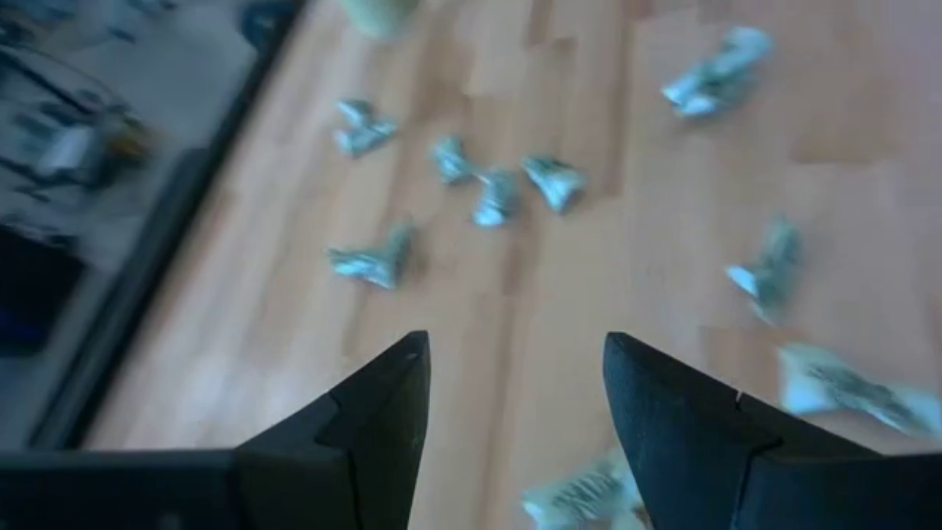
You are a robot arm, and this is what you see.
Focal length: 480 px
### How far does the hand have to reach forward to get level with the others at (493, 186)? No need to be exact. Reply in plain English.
Along the tool axis, the others at (493, 186) sits beyond the tool tip by 8 in.

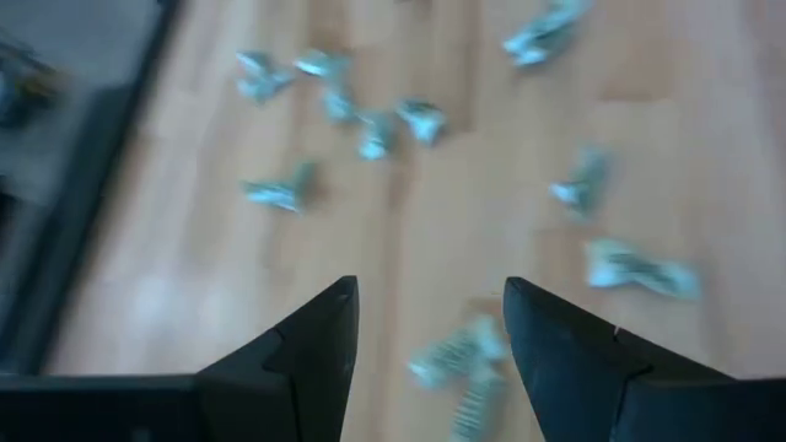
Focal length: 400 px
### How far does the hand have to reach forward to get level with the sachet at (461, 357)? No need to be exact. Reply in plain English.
Along the tool axis, the sachet at (461, 357) sits beyond the tool tip by 4 in.

